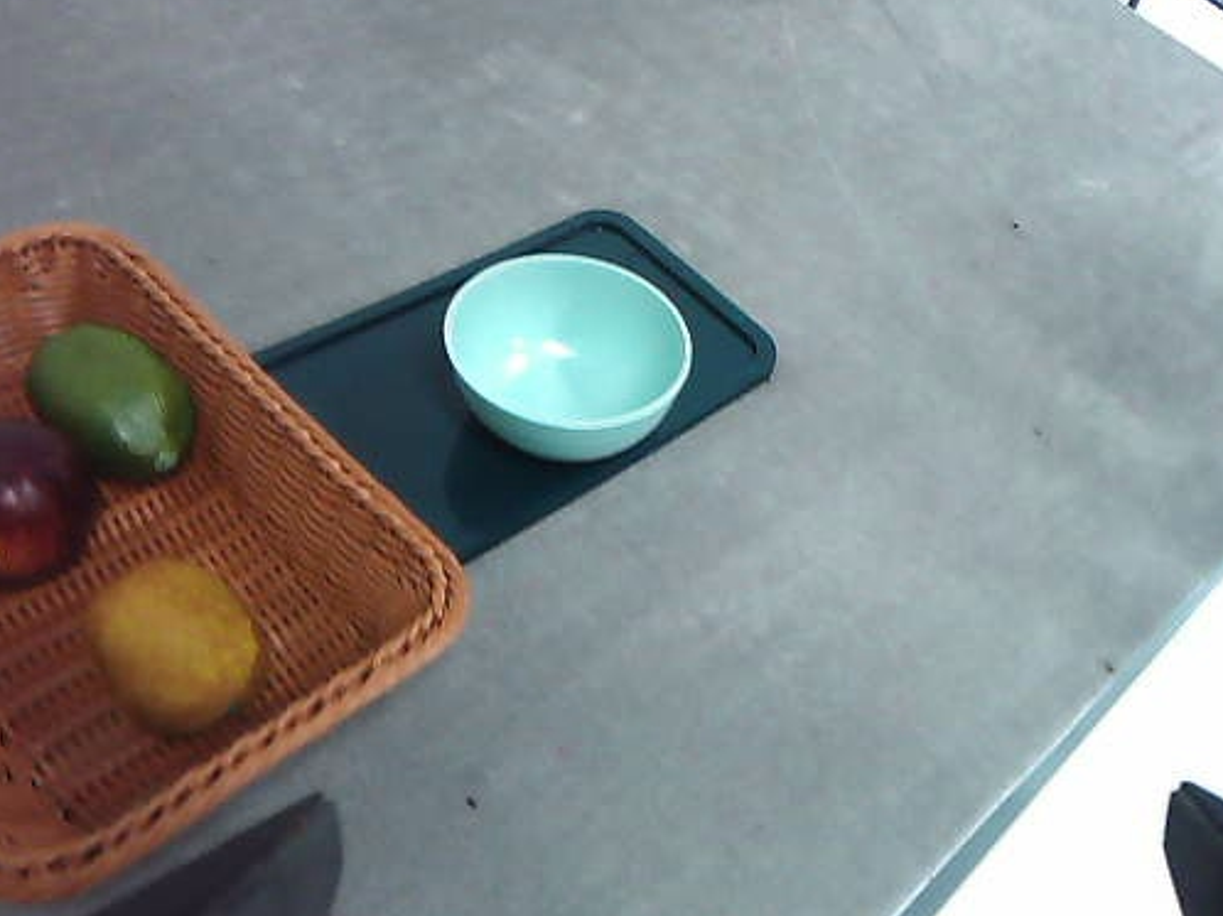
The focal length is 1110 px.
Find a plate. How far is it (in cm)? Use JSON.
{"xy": [372, 394], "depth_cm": 57.5}
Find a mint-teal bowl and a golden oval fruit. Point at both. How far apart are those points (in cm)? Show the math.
Mint-teal bowl: pixel (570, 354), depth ≈ 60.5 cm
Golden oval fruit: pixel (114, 401), depth ≈ 46.9 cm
Gap across the image ≈ 17.4 cm
Depth gap = 60.5 - 46.9 = 13.6 cm
Total distance = √(gap across the image² + depth gap²) = √(17.4² + 13.6²) = 22.1 cm
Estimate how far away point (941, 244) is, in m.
0.753
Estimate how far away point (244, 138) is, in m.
0.669
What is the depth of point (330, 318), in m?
0.602
